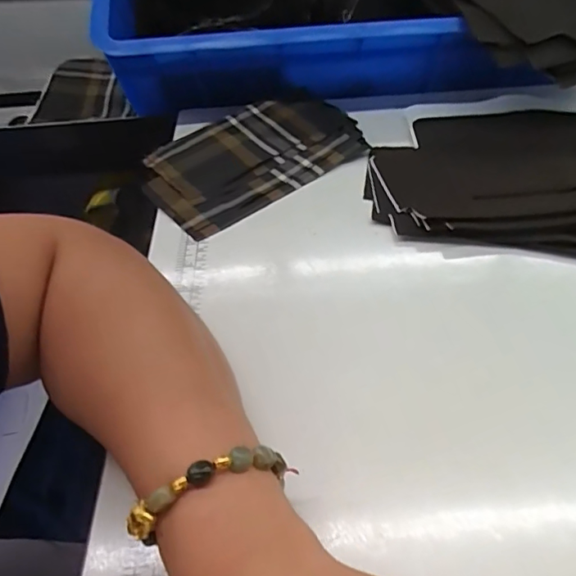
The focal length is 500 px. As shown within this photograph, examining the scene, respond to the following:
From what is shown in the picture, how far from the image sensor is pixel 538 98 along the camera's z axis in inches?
20.49

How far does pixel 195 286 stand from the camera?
0.37 metres

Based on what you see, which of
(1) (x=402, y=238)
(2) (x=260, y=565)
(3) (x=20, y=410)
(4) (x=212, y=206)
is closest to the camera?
(2) (x=260, y=565)

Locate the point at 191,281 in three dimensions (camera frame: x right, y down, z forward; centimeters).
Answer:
(-7.2, -0.5, 37.4)

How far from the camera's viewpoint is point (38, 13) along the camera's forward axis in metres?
0.81

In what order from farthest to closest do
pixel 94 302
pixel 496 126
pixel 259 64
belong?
pixel 259 64 > pixel 496 126 > pixel 94 302

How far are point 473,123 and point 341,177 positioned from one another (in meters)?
0.15

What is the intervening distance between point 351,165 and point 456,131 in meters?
0.11

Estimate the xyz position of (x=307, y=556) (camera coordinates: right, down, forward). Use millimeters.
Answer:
(8, 106, 195)

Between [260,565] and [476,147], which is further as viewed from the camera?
[476,147]

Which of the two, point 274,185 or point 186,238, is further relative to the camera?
point 274,185

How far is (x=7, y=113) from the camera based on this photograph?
0.71m

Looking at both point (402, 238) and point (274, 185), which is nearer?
point (402, 238)

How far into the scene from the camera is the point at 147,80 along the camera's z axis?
0.54m

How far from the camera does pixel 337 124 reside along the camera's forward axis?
49.1 cm

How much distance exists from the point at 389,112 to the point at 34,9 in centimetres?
63.8

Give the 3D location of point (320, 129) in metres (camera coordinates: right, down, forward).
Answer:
(0.032, -0.155, 0.488)

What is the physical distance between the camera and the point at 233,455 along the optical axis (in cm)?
21.3

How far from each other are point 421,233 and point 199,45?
11.64 inches

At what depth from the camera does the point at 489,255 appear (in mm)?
375

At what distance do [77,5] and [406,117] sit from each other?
0.59 metres

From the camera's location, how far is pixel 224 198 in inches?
17.12

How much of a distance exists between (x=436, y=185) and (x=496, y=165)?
56 millimetres
